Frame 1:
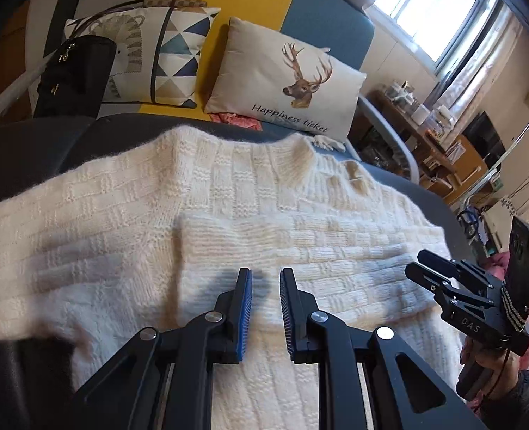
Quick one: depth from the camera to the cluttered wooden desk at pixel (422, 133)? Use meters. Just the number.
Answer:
0.835
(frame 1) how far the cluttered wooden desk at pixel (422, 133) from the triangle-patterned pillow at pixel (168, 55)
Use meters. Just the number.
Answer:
1.139
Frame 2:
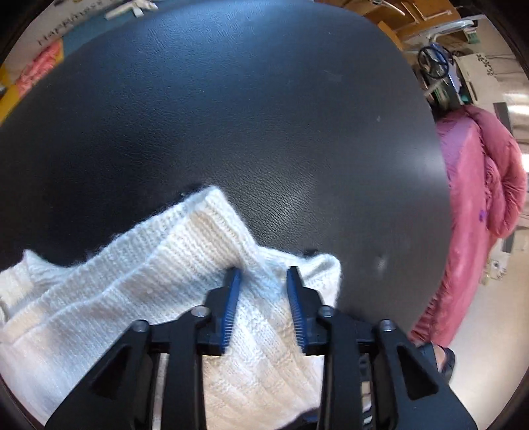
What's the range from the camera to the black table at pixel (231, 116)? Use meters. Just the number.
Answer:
0.128
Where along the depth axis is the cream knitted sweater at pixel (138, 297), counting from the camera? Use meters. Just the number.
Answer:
0.110
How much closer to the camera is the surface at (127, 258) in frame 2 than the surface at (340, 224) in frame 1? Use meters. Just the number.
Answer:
0.087
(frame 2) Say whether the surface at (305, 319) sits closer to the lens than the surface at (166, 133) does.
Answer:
yes
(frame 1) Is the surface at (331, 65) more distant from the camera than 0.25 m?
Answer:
yes
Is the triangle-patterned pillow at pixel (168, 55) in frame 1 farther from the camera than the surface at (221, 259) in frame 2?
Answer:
yes
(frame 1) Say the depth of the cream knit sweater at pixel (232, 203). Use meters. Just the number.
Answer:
0.170
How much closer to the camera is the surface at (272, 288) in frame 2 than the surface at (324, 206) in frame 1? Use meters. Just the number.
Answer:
0.079
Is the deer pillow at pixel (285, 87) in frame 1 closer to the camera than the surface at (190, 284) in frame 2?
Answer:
no
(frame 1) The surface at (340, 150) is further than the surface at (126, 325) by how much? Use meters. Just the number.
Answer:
0.620
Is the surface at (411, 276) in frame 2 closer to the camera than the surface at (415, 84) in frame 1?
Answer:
yes
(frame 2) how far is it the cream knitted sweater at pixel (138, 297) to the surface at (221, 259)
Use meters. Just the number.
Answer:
0.065
